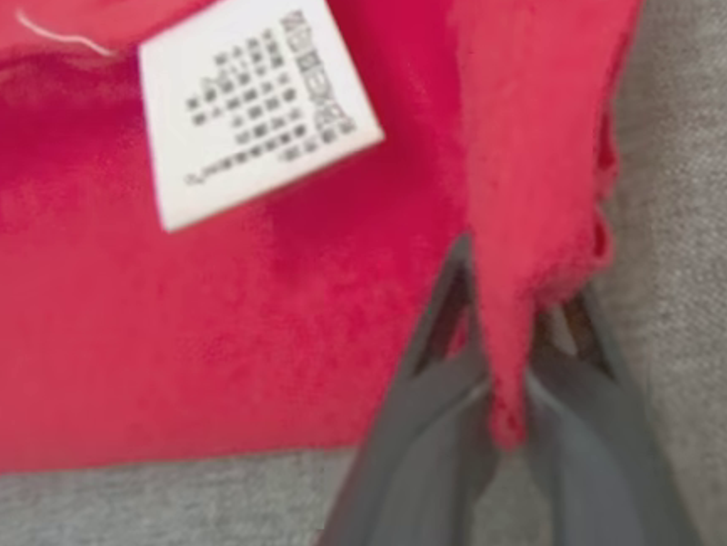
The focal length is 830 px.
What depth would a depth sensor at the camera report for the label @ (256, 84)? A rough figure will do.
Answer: Roughly 0.11 m.
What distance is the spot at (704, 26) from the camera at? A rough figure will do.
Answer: It's roughly 0.11 m from the lens.
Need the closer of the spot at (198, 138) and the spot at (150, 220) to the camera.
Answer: The nearer one is the spot at (198, 138).
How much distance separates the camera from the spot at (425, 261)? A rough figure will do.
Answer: Around 0.12 m.
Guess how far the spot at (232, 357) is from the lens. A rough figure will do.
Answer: Depth: 0.13 m.
